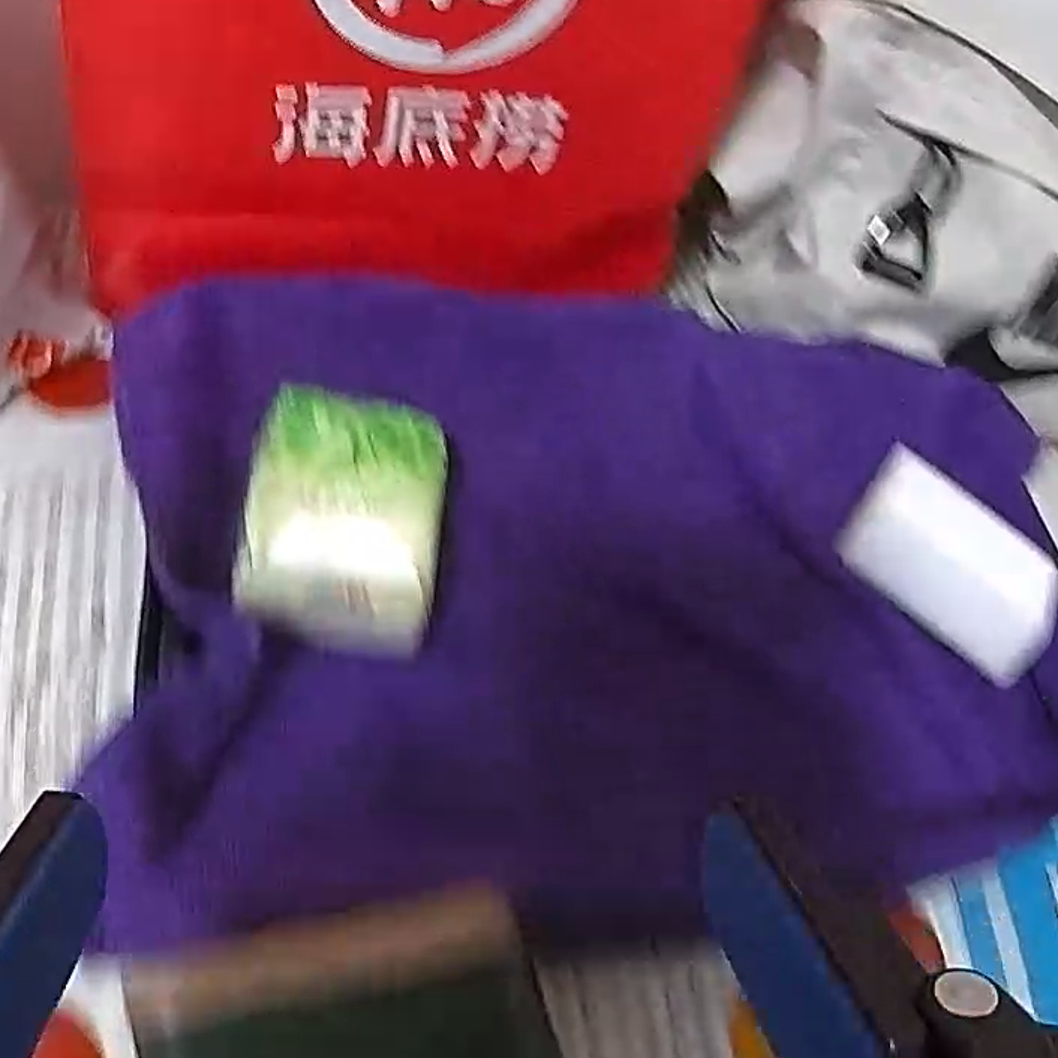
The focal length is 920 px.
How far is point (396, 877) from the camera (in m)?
0.198
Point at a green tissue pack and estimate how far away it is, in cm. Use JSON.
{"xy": [348, 478], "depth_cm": 27.0}
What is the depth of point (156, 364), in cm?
27.2
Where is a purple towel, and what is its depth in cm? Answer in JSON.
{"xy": [657, 642], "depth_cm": 28.2}
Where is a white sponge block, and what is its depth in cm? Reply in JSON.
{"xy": [923, 540], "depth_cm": 28.4}
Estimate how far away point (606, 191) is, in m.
0.309
